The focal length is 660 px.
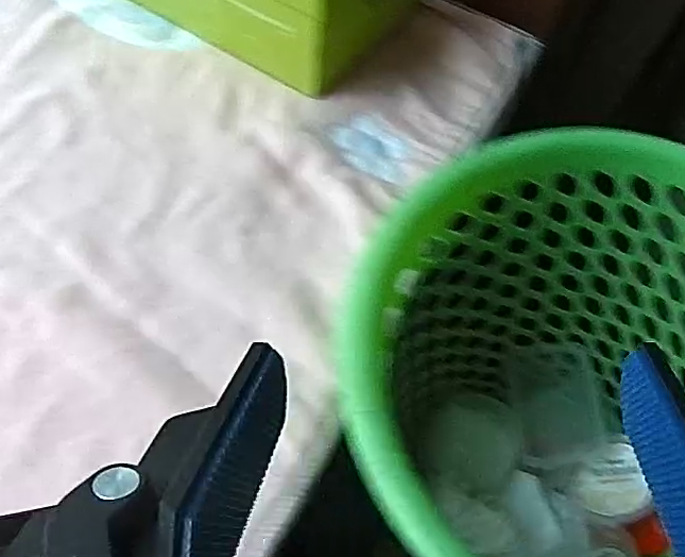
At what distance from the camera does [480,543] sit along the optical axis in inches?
14.47

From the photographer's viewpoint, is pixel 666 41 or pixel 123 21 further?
pixel 666 41

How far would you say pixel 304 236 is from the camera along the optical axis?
0.311 meters

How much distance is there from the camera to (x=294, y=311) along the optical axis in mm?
287

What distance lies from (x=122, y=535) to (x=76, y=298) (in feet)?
0.736

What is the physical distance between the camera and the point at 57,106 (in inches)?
13.49

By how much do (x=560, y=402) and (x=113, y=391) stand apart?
0.294 m

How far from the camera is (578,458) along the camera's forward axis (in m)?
0.406

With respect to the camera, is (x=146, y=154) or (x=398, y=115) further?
(x=398, y=115)

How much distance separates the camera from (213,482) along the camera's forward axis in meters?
0.086

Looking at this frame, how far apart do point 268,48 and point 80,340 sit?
0.637 ft

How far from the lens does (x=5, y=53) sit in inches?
14.29

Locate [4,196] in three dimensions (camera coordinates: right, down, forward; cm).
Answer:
(-17.6, -3.6, 30.5)

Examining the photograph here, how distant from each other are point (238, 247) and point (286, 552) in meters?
0.139

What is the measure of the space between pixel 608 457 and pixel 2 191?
39.8cm

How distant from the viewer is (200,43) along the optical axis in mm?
386

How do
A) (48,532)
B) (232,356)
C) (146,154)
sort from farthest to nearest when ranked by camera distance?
(146,154) > (232,356) > (48,532)

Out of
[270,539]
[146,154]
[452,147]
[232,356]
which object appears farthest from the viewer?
[452,147]

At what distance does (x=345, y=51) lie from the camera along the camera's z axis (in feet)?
1.198

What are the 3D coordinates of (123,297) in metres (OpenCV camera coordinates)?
(-0.098, 0.010, 0.283)

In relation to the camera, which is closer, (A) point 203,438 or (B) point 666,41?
(A) point 203,438

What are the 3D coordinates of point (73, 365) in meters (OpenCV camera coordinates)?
(-0.115, 0.039, 0.262)

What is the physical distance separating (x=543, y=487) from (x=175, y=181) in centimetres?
28.9
